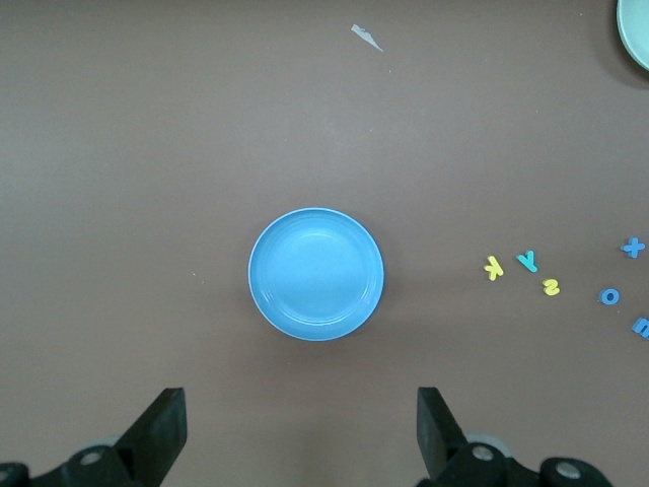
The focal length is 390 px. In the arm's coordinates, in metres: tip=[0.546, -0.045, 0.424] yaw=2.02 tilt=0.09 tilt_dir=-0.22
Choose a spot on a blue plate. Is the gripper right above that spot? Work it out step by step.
Blue plate: pixel (315, 273)
Spot straight below the gripper: (336, 245)
Offset right in the image ≈ -0.031 m
Offset up in the image ≈ -0.042 m
Image right, in the arm's axes = (cos(yaw), sin(yaw)) = (cos(2.02), sin(2.02)) = (-0.434, 0.901)
Image up, in the arm's axes = (-sin(yaw), cos(yaw)) = (-0.901, -0.434)
Move = offset right × image right + offset up × image up = -0.031 × (-0.434, 0.901) + (-0.042) × (-0.901, -0.434) = (0.051, -0.010) m
Goal = tip + move = (0.546, -0.045) + (0.051, -0.010) = (0.597, -0.055) m
Distance to move = √(0.051² + (-0.010)²) = 0.052 m
Lined up (within 0.02 m)? 0.052 ≥ 0.02, so no
